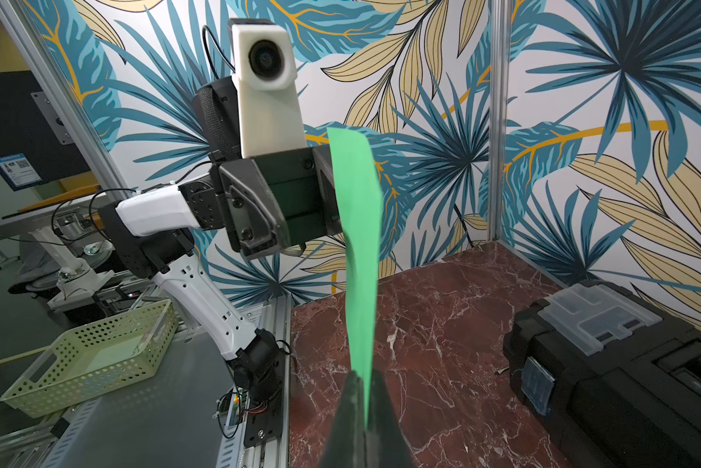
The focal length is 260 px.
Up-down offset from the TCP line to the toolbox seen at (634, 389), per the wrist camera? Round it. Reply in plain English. Jog 0.20 meters down.
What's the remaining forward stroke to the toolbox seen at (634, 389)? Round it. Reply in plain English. Roughly 0.14 meters.
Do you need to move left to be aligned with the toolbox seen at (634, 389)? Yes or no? no
